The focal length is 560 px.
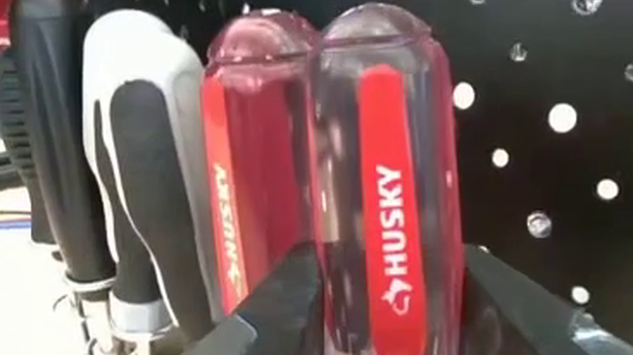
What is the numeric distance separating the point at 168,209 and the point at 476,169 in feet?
0.255

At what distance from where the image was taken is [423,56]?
0.079 metres

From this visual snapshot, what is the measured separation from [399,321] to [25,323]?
38.0 centimetres

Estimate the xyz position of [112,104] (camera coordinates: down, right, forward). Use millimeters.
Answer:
(-18, -49, 135)

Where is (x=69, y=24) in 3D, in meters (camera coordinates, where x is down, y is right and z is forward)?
(-0.050, -0.080, 0.182)

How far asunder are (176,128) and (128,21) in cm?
4.1

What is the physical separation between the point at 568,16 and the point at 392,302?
7.5 cm

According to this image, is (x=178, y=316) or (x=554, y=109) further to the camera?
(x=178, y=316)

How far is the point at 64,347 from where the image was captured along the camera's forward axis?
365 mm

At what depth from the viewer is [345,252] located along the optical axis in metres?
0.083

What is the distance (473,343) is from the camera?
8.5cm

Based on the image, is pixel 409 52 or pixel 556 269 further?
pixel 556 269

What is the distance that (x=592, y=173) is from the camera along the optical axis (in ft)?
0.384

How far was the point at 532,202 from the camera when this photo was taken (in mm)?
128

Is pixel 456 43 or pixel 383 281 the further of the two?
pixel 456 43

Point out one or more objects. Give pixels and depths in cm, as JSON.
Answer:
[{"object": "red screwdriver", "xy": [375, 242], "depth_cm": 8.0}]

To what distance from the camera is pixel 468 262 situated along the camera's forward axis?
92 millimetres

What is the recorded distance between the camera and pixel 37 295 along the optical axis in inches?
16.51
